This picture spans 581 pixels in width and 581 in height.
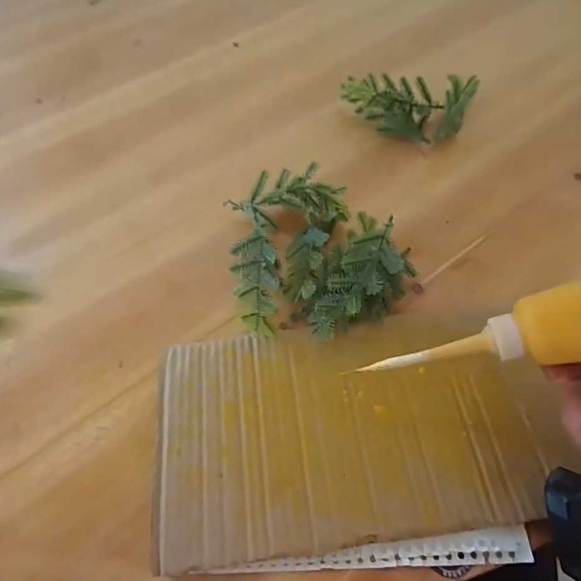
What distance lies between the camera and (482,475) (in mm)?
289

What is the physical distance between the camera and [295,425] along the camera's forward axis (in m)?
0.31

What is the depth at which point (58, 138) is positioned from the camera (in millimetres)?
510

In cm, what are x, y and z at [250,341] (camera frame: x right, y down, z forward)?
(-3.5, 4.5, 35.3)

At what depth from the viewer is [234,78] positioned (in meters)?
0.56

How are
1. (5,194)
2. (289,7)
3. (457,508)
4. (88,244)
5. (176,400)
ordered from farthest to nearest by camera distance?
(289,7), (5,194), (88,244), (176,400), (457,508)

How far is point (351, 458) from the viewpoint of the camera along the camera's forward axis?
300 mm

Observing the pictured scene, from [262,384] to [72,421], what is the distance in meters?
0.16

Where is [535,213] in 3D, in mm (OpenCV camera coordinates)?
(256, -80, 420)

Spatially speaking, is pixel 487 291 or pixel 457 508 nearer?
pixel 457 508

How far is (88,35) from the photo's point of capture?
64.8cm

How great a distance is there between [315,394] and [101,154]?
0.39 meters

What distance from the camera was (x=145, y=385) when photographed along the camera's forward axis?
0.34 meters

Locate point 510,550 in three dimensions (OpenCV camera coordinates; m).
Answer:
(0.149, 0.176, 0.272)

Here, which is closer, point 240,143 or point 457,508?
point 457,508

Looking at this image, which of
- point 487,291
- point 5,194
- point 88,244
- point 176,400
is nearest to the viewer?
point 176,400

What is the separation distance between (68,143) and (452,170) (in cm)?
46.8

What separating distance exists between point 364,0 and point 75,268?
0.63 metres

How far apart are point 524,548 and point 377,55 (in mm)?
603

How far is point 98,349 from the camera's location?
36.0cm

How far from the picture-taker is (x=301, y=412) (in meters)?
0.32

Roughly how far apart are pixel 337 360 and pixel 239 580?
16.9 cm

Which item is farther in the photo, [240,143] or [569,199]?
[240,143]
